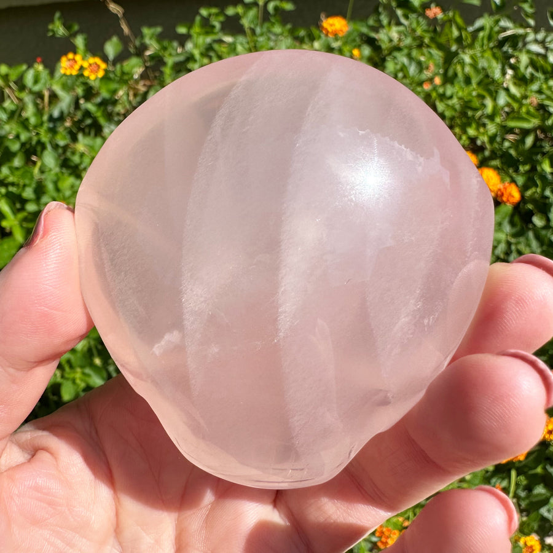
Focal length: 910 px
the green leaf near (x=521, y=121) vs the surface at (x=297, y=191) nearer: the surface at (x=297, y=191)
the surface at (x=297, y=191) to the green leaf near (x=521, y=121) dist: 8.8 in
depth at the surface at (x=186, y=403): 12.8 in
est. distance the surface at (x=216, y=217) to the surface at (x=209, y=166): 0.8 in
the surface at (x=216, y=217) observed depth: 12.2 in
